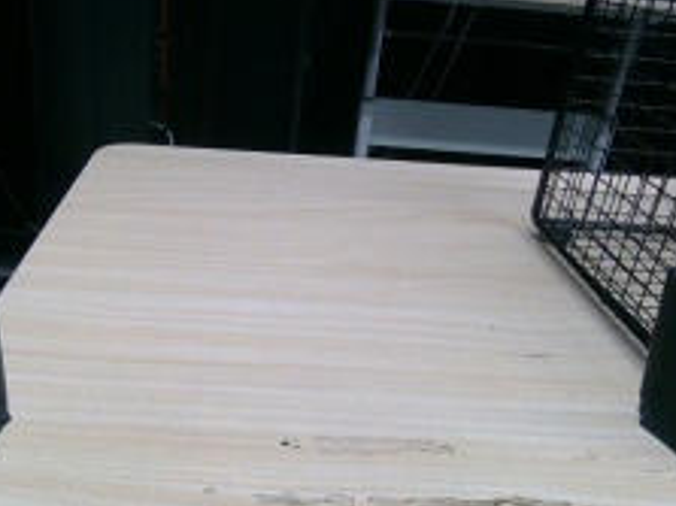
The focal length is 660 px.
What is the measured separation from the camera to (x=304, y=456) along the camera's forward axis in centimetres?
21.7

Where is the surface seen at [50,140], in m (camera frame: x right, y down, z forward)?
(-0.677, -0.264, 1.477)

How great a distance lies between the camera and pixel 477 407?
25.4 cm

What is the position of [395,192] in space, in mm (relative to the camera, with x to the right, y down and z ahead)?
(38, -42, 458)

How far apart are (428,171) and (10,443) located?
1.234 ft

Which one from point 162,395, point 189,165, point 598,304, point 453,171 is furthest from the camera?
point 453,171

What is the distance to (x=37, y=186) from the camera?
150.2 centimetres

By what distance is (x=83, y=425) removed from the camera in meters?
0.214

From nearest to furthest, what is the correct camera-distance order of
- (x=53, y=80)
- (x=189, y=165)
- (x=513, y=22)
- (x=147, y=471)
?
(x=147, y=471)
(x=189, y=165)
(x=53, y=80)
(x=513, y=22)

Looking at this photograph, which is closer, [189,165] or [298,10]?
[189,165]

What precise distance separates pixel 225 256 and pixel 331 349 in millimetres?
97

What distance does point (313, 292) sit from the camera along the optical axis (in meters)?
0.321

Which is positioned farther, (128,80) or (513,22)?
(513,22)

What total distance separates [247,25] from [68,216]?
4.653 feet

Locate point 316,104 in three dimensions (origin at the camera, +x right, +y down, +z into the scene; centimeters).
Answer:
(-7.4, -48.2, 213.4)

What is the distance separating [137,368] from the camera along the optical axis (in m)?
0.247

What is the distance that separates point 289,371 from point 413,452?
2.34 inches

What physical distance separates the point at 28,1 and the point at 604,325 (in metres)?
1.387

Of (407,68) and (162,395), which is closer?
(162,395)

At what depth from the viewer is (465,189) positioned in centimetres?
48.3

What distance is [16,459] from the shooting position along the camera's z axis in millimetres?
196

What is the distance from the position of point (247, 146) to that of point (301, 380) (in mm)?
1604

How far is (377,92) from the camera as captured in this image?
7.127 ft
